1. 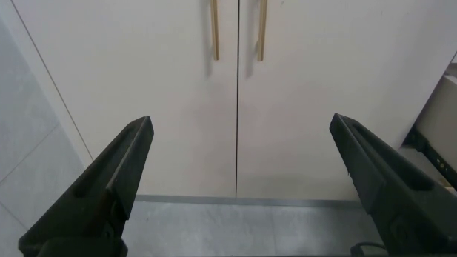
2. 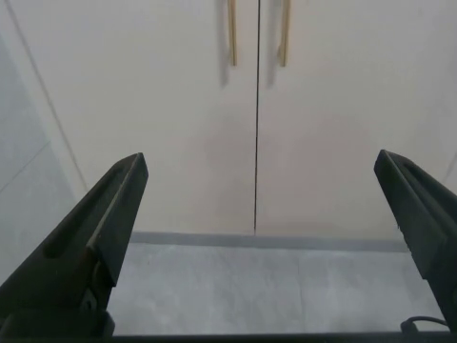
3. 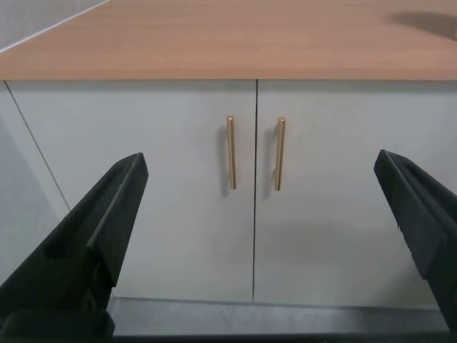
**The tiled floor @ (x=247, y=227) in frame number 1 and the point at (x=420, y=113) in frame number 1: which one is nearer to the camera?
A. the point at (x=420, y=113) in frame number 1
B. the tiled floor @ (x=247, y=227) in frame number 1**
A

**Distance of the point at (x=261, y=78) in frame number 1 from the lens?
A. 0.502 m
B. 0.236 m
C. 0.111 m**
A

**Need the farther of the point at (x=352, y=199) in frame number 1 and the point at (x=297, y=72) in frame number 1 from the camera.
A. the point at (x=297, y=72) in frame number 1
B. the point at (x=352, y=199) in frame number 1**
B

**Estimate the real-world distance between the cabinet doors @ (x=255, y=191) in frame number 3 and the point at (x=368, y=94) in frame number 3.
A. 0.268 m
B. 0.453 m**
A

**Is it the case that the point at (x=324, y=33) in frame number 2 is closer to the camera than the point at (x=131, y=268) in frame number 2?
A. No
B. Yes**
B

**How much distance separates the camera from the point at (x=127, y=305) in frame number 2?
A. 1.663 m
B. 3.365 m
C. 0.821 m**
C

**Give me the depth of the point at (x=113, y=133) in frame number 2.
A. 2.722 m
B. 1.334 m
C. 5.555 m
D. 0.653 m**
D

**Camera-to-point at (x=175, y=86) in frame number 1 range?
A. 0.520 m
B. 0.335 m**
A

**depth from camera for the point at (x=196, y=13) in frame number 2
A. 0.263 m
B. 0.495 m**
B

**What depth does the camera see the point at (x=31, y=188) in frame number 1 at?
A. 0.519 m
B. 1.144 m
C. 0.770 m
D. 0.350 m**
A

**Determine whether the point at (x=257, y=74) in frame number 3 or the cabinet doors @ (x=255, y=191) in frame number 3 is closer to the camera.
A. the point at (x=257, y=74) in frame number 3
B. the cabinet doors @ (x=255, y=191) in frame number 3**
A

